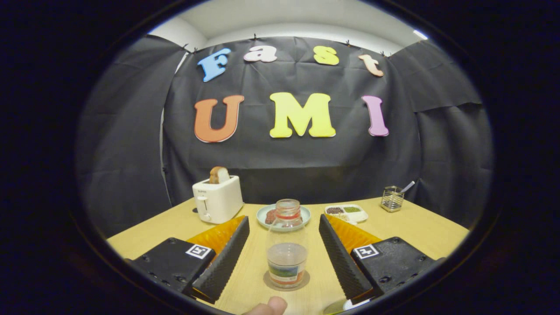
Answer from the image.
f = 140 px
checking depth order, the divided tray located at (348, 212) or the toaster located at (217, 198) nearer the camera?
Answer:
Going with the toaster.
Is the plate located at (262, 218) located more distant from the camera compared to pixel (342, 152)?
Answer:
No.
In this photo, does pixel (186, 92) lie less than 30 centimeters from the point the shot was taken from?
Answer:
No.
